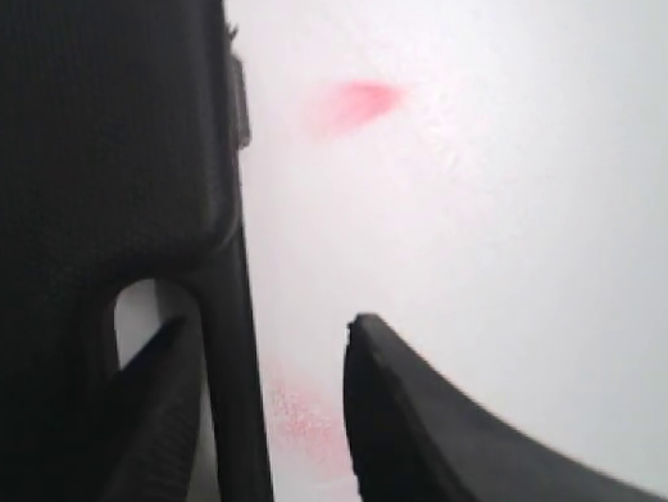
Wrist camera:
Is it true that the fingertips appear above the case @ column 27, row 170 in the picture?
no
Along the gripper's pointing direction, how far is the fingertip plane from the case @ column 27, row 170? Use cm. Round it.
3 cm
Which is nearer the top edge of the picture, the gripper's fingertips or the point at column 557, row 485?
the gripper's fingertips
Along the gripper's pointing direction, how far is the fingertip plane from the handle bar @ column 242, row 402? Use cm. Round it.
3 cm
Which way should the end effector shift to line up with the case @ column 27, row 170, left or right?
left
